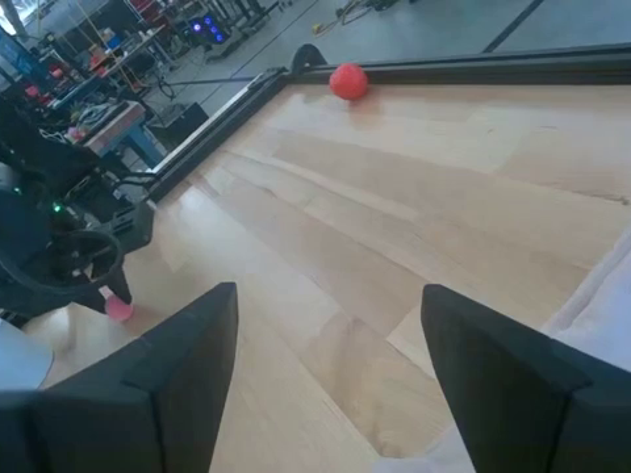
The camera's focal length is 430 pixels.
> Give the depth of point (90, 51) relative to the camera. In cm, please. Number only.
418.6
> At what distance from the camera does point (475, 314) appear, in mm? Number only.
86
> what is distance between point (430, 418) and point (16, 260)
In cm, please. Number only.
32.0
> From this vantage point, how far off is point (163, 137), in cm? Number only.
240.3
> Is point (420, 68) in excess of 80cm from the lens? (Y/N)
N
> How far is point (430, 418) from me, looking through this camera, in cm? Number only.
21.2
